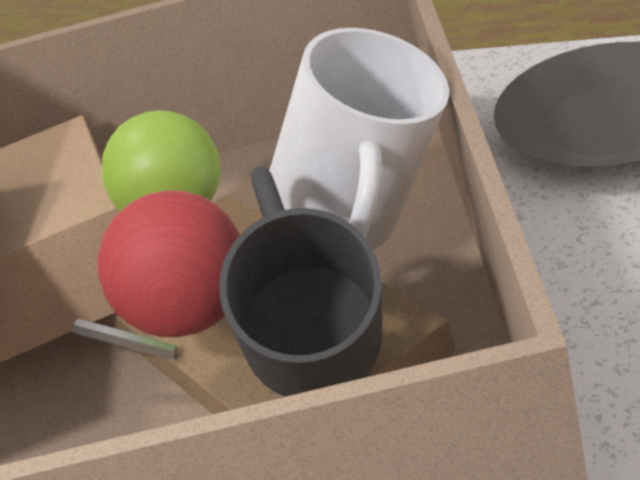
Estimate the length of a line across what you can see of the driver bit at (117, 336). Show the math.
True span: about 6.0 cm
Endpoints: (73, 325), (177, 353)
Span in pixels = sqrt((177 - 73)^2 + (353 - 325)^2) = 108 px
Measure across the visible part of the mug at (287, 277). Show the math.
True span: about 7.0 cm
Endpoints: (220, 294), (375, 257)
Span in pixels = sqrt((375 - 220)^2 + (294 - 257)^2) = 159 px
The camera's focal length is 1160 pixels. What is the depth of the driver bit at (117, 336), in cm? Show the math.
Depth = focal length * true span / span in pixels = 1160 * 6.0 / 108 = 64.4 cm
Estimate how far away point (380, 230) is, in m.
0.606
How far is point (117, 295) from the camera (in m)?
0.541
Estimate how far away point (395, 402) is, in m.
0.433
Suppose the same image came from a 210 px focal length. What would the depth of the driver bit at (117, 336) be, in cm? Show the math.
Depth = focal length * true span / span in pixels = 210 * 6.0 / 108 = 11.7 cm
